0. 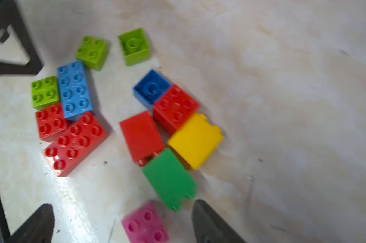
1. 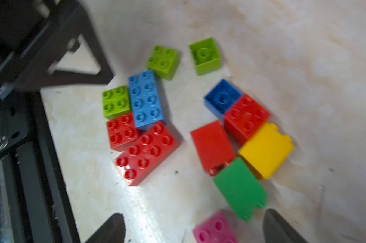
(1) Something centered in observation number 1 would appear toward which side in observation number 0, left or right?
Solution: left
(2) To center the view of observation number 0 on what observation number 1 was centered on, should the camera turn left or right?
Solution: left
